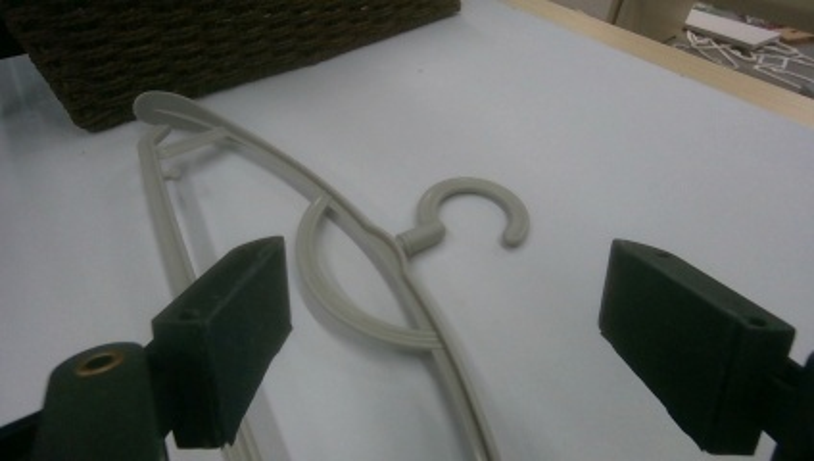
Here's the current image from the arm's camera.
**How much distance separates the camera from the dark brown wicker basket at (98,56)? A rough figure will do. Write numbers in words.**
twenty-nine centimetres

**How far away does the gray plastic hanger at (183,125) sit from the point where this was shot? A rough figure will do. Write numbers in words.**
thirty-one centimetres

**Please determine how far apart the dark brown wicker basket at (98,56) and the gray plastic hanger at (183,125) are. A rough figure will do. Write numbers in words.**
seven centimetres

